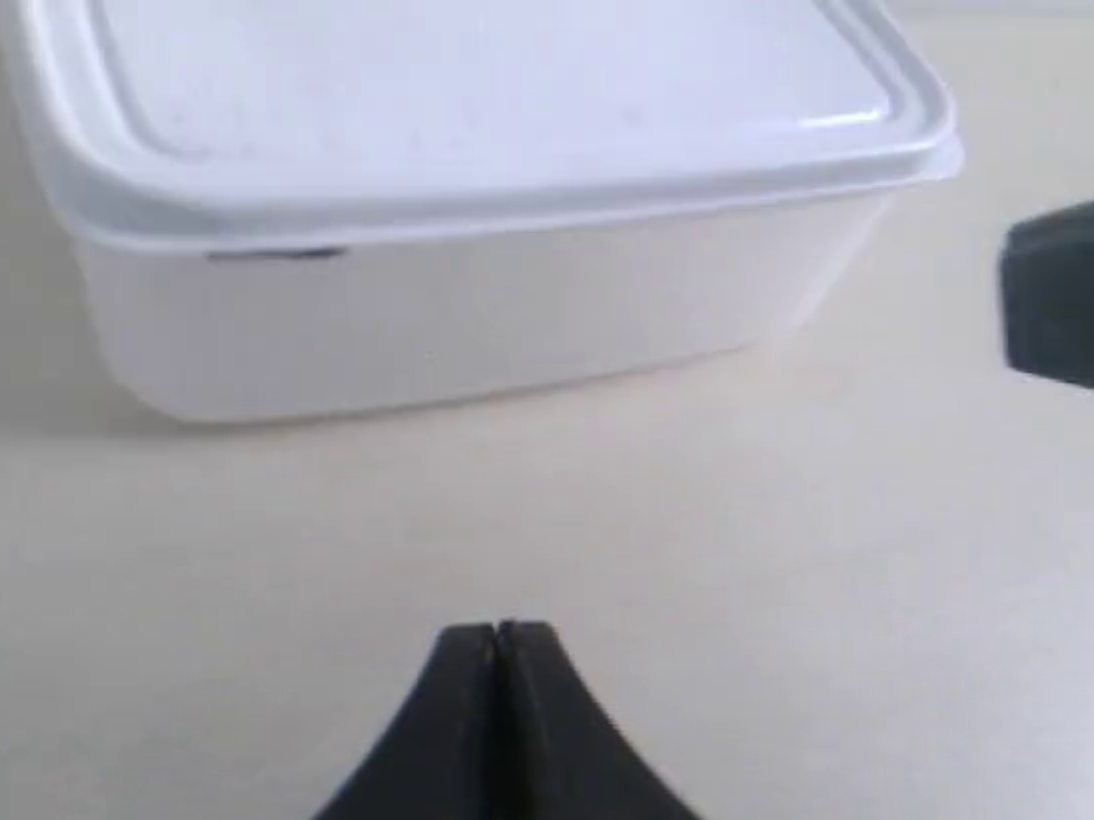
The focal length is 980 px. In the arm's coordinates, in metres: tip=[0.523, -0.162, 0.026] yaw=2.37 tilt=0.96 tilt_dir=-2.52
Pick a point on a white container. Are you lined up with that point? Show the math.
White container: pixel (561, 188)
Spot straight below the gripper: (416, 802)
Offset right in the image ≈ 0.011 m
Offset up in the image ≈ 0.086 m
Image right, in the arm's axes = (cos(yaw), sin(yaw)) = (cos(2.37), sin(2.37)) = (-0.717, 0.697)
Image up, in the arm's axes = (-sin(yaw), cos(yaw)) = (-0.697, -0.717)
Move = offset right × image right + offset up × image up = 0.011 × (-0.717, 0.697) + 0.086 × (-0.697, -0.717) = (-0.068, -0.054) m
New position = tip + move = (0.523, -0.162) + (-0.068, -0.054) = (0.455, -0.216) m
Distance to move = √((-0.068)² + (-0.054)²) = 0.087 m
Lined up (within 0.02 m)? 0.087 ≥ 0.02, so no
